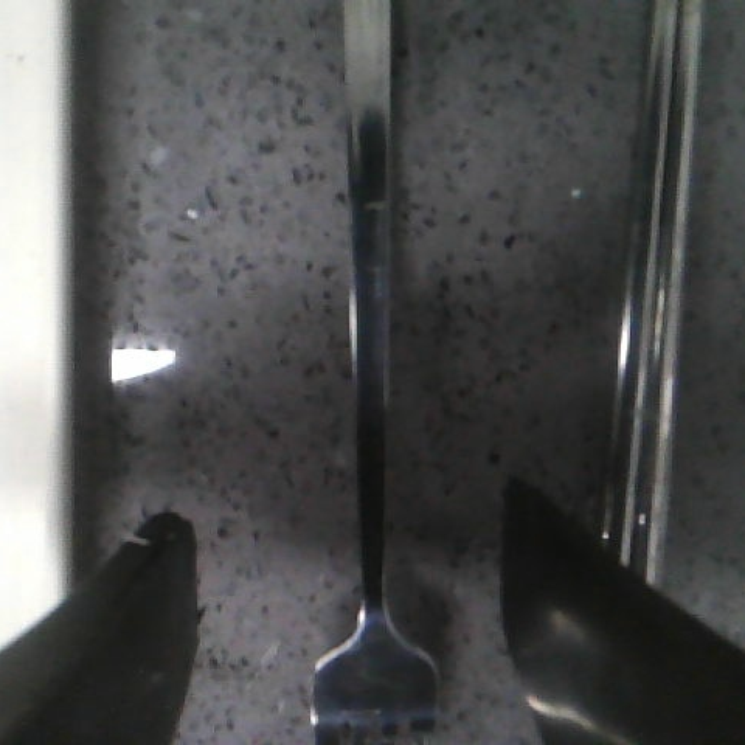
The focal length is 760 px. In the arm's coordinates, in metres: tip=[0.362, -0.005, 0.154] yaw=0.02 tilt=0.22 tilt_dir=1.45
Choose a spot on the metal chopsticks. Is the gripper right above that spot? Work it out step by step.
Metal chopsticks: pixel (655, 280)
Spot straight below the gripper: (351, 494)
Offset right in the picture: about 0.058 m
Offset up in the picture: about 0.041 m
Picture right, in the arm's axes = (cos(yaw), sin(yaw)) = (cos(0.02), sin(0.02)) = (1.000, 0.020)
Picture up, in the arm's axes = (-sin(yaw), cos(yaw)) = (-0.020, 1.000)
Move = offset right * picture right + offset up * picture up = 0.058 * (1.000, 0.020) + 0.041 * (-0.020, 1.000) = (0.057, 0.042) m
New position = tip + move = (0.362, -0.005) + (0.057, 0.042) = (0.419, 0.037) m
Distance to move = sqrt(0.057^2 + 0.042^2) = 0.071 m
Lined up (within 0.02 m)? 0.071 >= 0.02, so no
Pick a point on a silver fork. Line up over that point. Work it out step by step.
Silver fork: pixel (371, 390)
Spot straight below the gripper: (351, 494)
Offset right in the picture: about 0.003 m
Offset up in the picture: about 0.021 m
Picture right, in the arm's axes = (cos(yaw), sin(yaw)) = (cos(0.02), sin(0.02)) = (1.000, 0.020)
Picture up, in the arm's axes = (-sin(yaw), cos(yaw)) = (-0.020, 1.000)
Move = offset right * picture right + offset up * picture up = 0.003 * (1.000, 0.020) + 0.021 * (-0.020, 1.000) = (0.003, 0.021) m
New position = tip + move = (0.362, -0.005) + (0.003, 0.021) = (0.365, 0.016) m
Distance to move = sqrt(0.003^2 + 0.021^2) = 0.021 m
Lined up to begin with (within 0.02 m)? 0.021 >= 0.02, so no
